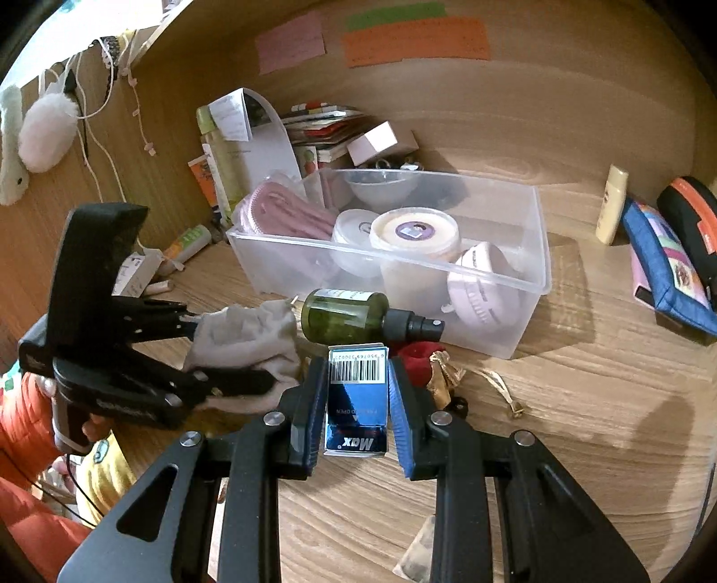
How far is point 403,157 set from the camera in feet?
1.128

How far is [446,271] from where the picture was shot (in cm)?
15.2

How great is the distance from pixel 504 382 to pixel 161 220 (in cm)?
52.1

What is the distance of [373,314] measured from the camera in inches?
6.68

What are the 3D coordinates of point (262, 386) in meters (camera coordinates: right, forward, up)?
(-0.057, 0.159, -0.055)

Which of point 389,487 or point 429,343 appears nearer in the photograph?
point 389,487

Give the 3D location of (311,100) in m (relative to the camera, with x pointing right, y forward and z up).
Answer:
(-0.071, 0.370, 0.328)

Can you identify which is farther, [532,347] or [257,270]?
[257,270]

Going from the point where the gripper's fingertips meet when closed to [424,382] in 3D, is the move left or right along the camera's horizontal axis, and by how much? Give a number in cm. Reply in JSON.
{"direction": "right", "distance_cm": 3.6}

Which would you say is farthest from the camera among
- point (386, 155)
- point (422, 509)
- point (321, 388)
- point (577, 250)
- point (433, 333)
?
point (386, 155)

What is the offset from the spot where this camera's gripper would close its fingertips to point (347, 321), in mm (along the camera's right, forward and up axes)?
(-5, 45, 22)

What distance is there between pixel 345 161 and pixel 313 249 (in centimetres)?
21.6

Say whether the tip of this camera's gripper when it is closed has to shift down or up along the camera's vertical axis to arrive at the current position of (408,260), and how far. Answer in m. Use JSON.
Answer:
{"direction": "up", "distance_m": 0.058}

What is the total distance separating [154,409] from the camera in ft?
0.323

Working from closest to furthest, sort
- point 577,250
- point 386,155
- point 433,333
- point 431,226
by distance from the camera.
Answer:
point 433,333, point 431,226, point 577,250, point 386,155

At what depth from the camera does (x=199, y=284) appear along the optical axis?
0.324m

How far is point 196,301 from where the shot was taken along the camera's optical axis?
0.298 metres

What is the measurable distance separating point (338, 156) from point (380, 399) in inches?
12.74

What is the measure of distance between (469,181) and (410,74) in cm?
19.3

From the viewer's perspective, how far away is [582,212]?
0.273 meters

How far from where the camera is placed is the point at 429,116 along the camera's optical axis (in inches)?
12.28

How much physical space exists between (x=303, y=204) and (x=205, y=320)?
150 millimetres

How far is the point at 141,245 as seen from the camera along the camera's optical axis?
0.329 metres

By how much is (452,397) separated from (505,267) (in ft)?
0.312

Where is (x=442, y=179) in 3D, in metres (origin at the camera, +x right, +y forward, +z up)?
(0.091, 0.259, 0.123)

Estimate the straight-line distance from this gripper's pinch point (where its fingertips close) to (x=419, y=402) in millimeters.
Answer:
48
